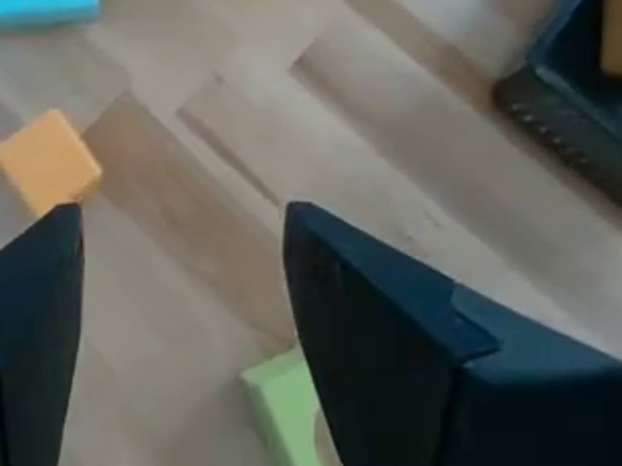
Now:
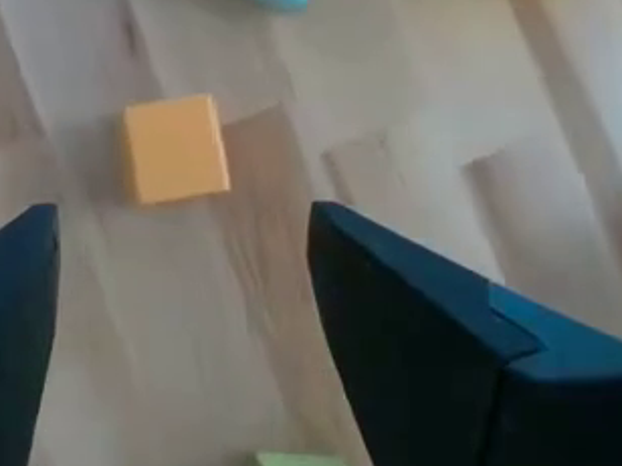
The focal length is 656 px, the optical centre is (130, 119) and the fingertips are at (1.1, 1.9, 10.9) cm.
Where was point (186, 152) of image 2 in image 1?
[58, 161]
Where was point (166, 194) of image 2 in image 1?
[56, 201]
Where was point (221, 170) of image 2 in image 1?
[88, 160]
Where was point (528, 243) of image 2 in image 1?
[366, 101]
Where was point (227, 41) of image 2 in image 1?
[58, 60]
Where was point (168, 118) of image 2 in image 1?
[30, 141]
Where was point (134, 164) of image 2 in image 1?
[19, 189]
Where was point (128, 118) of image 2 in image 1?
out of view
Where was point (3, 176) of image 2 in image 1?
out of view
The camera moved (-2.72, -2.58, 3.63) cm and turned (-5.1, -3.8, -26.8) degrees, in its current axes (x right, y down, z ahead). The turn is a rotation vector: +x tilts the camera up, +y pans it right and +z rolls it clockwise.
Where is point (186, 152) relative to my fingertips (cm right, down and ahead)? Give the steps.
Same point in image 1: (58, 161)
Lens distortion: small
With the camera's turn undone = (58, 161) rotated by (5.1, 3.8, 26.8) degrees = (102, 78)
Parallax in x = 102 - 186 = -84 px
Pixels from centre = 102 - 130 = -28 px
Depth = (focal length * move right - pixels from centre * move ahead) / parallax = (656 * (-2.72) - (-28) * 3.63) / (-84) = (-1784.32 - (-101.64)) / (-84) = -1682.68 / (-84) = 20.0 cm
Right of the camera = (x - centre x) * depth / focal length = (186 - 130) * 20.0 / 656 = 1.7 cm
Down from the camera = (y - centre y) * depth / focal length = (152 - 119) * 20.0 / 656 = 1.0 cm
Offset = (right, down, depth) - fingertips = (1.7, 1.0, 20.0) - (1.1, 1.9, 10.9) = (0.6, -0.9, 9.1) cm
Would closing now pinch that exact spot? no
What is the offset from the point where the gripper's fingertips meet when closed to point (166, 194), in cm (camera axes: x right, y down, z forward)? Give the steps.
Same point in image 1: (56, 201)
Lens distortion: small
With the camera's turn undone = (56, 201) rotated by (5.1, 3.8, 26.8) degrees = (83, 112)
Parallax in x = 83 - 166 = -83 px
Pixels from centre = 83 - 130 = -47 px
Depth = (focal length * move right - pixels from centre * move ahead) / parallax = (656 * (-2.72) - (-47) * 3.63) / (-83) = (-1784.32 - (-170.61)) / (-83) = -1613.71 / (-83) = 19.4 cm
Right of the camera = (x - centre x) * depth / focal length = (166 - 130) * 19.4 / 656 = 1.1 cm
Down from the camera = (y - centre y) * depth / focal length = (194 - 119) * 19.4 / 656 = 2.2 cm
Offset = (right, down, depth) - fingertips = (1.1, 2.2, 19.4) - (1.1, 1.9, 10.9) = (0.0, 0.3, 8.5) cm
Would closing now pinch that exact spot? no
